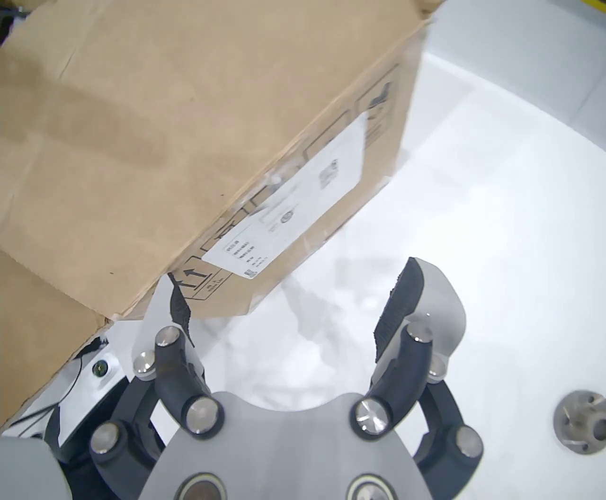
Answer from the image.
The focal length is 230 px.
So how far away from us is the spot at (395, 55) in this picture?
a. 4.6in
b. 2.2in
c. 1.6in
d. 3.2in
a.
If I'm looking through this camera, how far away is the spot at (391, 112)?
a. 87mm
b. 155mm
b.
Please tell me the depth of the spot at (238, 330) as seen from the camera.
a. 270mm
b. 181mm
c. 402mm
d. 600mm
a.
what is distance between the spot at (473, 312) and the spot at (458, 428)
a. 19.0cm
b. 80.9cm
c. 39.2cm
a.
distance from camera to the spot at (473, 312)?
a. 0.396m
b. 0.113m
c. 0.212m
c.
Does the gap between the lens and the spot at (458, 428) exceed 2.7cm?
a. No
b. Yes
b.
